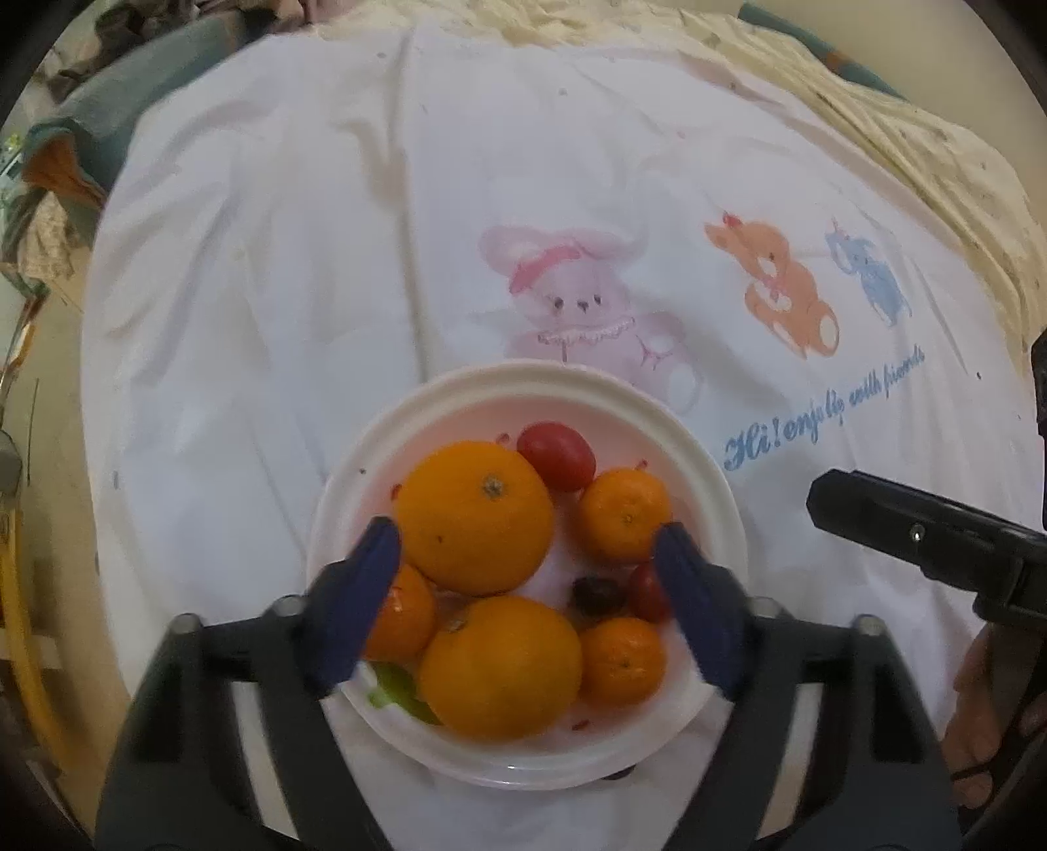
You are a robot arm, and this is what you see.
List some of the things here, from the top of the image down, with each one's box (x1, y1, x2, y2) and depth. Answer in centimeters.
1. white bowl: [307, 361, 747, 790], 19.6 cm
2. red tomato: [517, 422, 596, 492], 17.6 cm
3. large orange fruit: [395, 441, 554, 596], 13.7 cm
4. large orange fruit: [576, 468, 672, 564], 16.4 cm
5. red tomato: [626, 561, 673, 623], 15.6 cm
6. large orange fruit: [363, 563, 437, 664], 12.8 cm
7. dark brown fruit: [571, 576, 626, 617], 16.0 cm
8. large orange fruit: [418, 596, 582, 742], 11.4 cm
9. large orange fruit: [580, 617, 667, 708], 13.4 cm

